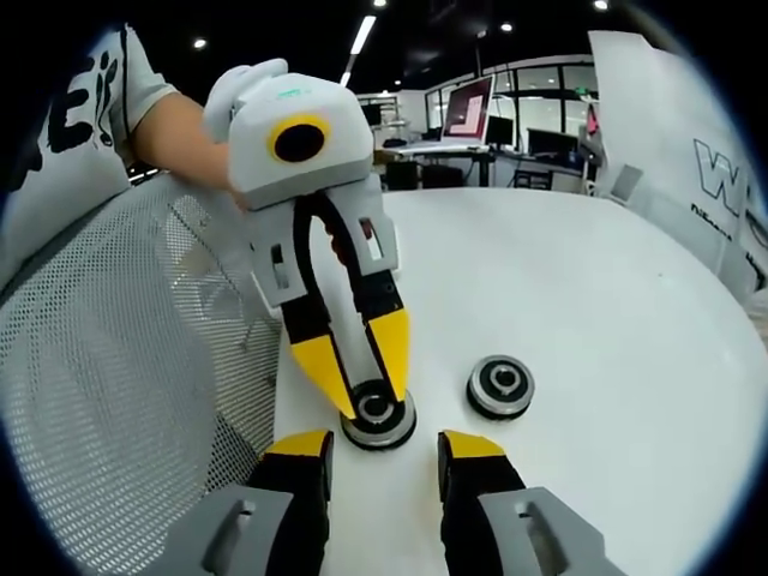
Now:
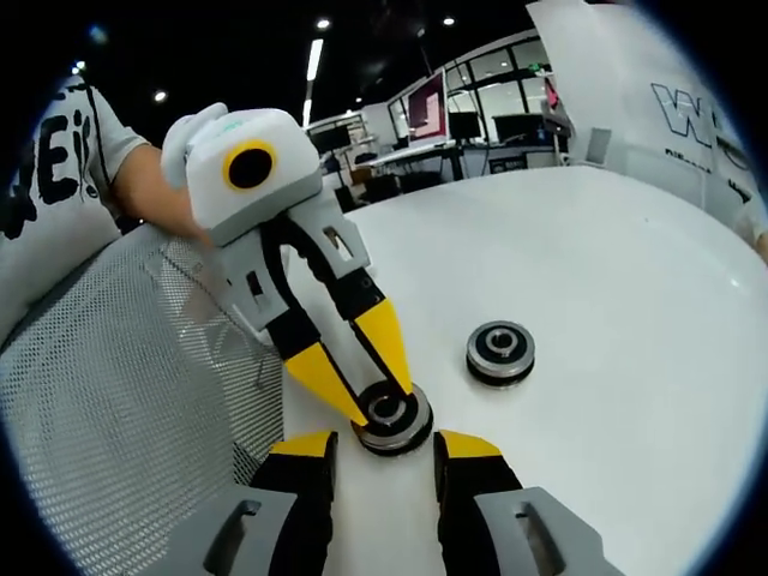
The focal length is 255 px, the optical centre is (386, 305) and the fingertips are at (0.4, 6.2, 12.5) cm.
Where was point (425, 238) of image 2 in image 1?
[447, 244]
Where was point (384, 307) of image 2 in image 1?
[400, 317]
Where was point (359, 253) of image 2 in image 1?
[389, 254]
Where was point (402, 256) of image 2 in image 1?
[422, 258]
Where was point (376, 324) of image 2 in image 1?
[388, 333]
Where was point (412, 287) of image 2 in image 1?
[426, 290]
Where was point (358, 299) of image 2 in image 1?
[377, 301]
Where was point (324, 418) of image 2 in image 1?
[318, 409]
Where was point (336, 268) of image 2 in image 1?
[363, 263]
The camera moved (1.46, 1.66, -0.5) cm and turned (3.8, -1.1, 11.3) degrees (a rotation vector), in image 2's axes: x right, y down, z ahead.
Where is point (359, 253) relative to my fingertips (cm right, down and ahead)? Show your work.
Same point in image 1: (389, 254)
Lens distortion: small
Without the rotation = (389, 254) rotated by (-3.8, 1.1, -11.3) degrees = (386, 271)
Disparity in x = 386 − 359 = 27 px
Pixels from centre = 386 − 386 = 0 px
Depth = (focal length × move right − pixels from centre × move ahead) / disparity = (255 × 1.46 − 0 × (-0.5)) / 27 = (372.3 − 0) / 27 = 372.3 / 27 = 13.8 cm
Right of the camera = (x − centre x) × depth / focal length = (359 − 386) × 13.8 / 255 = -1.5 cm
Down from the camera = (y − centre y) × depth / focal length = (253 − 305) × 13.8 / 255 = -2.8 cm
From the fingertips = (right, down, depth) − fingertips = (-1.5, -2.8, 13.8) − (0.4, 6.2, 12.5) = (-1.9, -9.0, 1.3) cm
Between the fingers? no
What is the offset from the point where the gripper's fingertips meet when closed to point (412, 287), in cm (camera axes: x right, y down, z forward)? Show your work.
Same point in image 1: (426, 290)
Lens distortion: small
Without the rotation = (426, 290) rotated by (-3.8, 1.1, -11.3) degrees = (429, 299)
Disparity in x = 429 − 412 = 17 px
Pixels from centre = 429 − 386 = 43 px
Depth = (focal length × move right − pixels from centre × move ahead) / disparity = (255 × 1.46 − 43 × (-0.5)) / 17 = (372.3 − (-21.5)) / 17 = 393.8 / 17 = 23.2 cm
Right of the camera = (x − centre x) × depth / focal length = (412 − 386) × 23.2 / 255 = 2.4 cm
Down from the camera = (y − centre y) × depth / focal length = (287 − 305) × 23.2 / 255 = -1.6 cm
From the fingertips = (right, down, depth) − fingertips = (2.4, -1.6, 23.2) − (0.4, 6.2, 12.5) = (2.0, -7.8, 10.7) cm
Between the fingers? no
